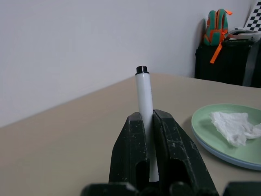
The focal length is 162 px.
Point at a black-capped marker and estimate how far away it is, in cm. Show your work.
Location: (144, 112)
Edges: (141, 65), (153, 182)
Apparent size = √((153 - 141)² + (182 - 65)²) = 118 px
Actual size ≈ 6.4 cm
Distance from the camera = focal length × actual size / apparent size = 162 × 6.4 / 118 = 8.8 cm
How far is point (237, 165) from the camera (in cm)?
24.3
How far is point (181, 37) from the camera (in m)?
0.933
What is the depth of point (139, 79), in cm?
9.4
